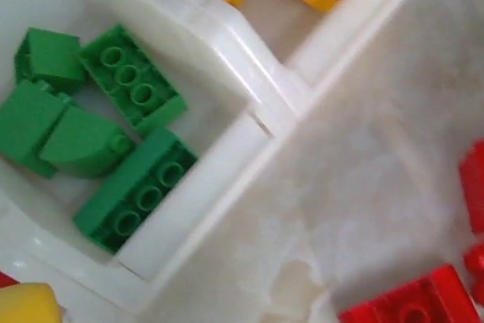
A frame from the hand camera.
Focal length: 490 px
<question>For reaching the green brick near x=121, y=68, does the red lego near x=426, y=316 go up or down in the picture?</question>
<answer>Up.</answer>
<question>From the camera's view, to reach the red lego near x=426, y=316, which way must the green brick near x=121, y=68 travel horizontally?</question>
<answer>Right.</answer>
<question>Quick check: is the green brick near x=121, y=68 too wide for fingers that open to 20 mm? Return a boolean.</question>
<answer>True</answer>
